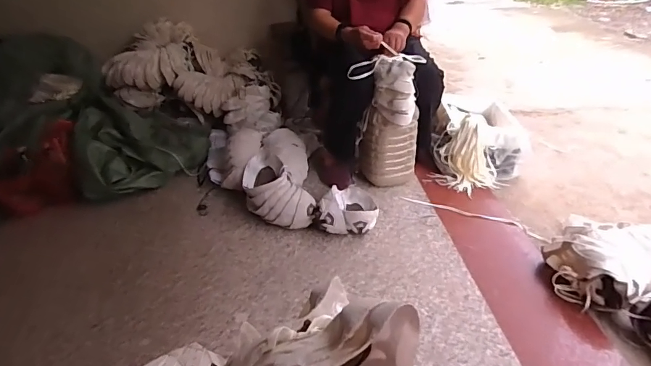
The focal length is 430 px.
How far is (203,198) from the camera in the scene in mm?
1539

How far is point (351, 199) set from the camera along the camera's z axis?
4.848 ft

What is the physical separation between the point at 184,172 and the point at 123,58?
537 mm

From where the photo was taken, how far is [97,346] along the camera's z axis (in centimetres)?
106.9

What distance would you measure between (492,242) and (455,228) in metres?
0.112

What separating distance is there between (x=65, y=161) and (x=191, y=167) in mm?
453

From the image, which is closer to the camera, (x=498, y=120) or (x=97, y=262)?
(x=97, y=262)

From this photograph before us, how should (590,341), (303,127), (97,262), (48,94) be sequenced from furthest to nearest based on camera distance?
1. (303,127)
2. (48,94)
3. (97,262)
4. (590,341)

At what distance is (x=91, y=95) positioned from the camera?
5.139 feet

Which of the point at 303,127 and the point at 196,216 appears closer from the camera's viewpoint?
the point at 196,216

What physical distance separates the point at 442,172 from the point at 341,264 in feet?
1.885

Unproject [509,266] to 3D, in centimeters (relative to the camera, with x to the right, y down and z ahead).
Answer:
(50.1, 22.7, 124.8)

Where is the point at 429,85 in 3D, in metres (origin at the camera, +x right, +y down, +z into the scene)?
(0.343, -0.328, 1.456)

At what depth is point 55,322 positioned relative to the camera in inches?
43.91

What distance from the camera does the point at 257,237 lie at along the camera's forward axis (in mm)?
1355

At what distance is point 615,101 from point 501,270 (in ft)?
5.585

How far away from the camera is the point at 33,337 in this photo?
1074 mm

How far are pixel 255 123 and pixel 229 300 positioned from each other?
2.733ft

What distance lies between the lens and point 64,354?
3.453 feet

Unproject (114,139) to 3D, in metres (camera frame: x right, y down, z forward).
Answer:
(-0.754, -0.155, 1.462)

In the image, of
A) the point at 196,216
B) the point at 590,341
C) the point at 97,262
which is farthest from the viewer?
the point at 196,216

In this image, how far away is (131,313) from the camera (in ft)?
3.750

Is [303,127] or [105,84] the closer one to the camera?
[105,84]
